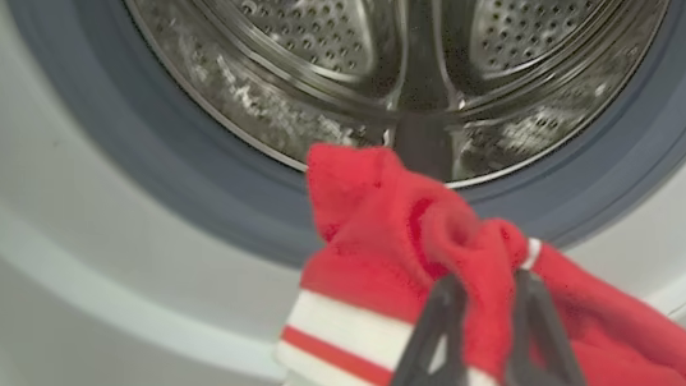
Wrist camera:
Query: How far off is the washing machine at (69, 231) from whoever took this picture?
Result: Maybe 15.4 inches.
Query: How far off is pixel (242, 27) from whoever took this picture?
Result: Maybe 28.9 inches.
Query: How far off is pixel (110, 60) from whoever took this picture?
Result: Maybe 13.6 inches.
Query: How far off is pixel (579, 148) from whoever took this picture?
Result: Maybe 14.7 inches.
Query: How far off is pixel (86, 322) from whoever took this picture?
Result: Maybe 16.0 inches.
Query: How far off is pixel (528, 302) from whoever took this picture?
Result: Maybe 3.8 inches.
